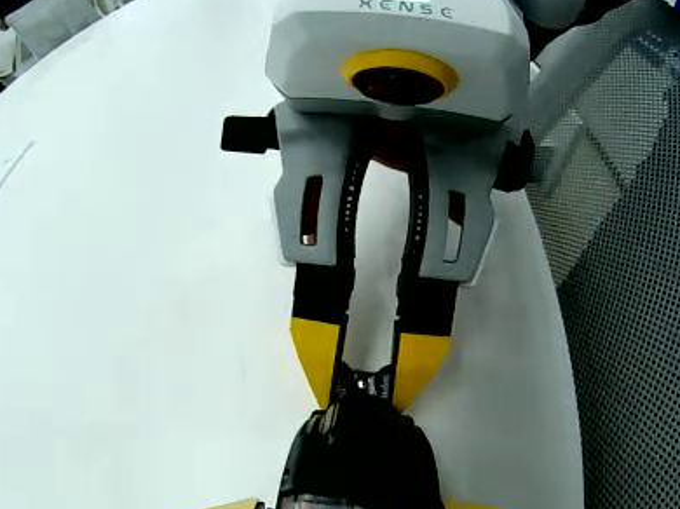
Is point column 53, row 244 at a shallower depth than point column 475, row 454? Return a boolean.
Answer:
False
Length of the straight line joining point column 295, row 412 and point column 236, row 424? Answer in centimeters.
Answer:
About 3.0 centimetres.
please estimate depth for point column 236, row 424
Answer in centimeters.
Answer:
About 15.8 centimetres.
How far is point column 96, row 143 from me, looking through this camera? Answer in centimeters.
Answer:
About 32.8 centimetres.
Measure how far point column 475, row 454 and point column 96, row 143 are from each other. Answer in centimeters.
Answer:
About 43.5 centimetres.
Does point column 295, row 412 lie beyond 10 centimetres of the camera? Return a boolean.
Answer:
True
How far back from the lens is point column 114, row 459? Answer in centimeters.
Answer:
About 14.4 centimetres.
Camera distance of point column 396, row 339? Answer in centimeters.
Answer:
About 14.7 centimetres.
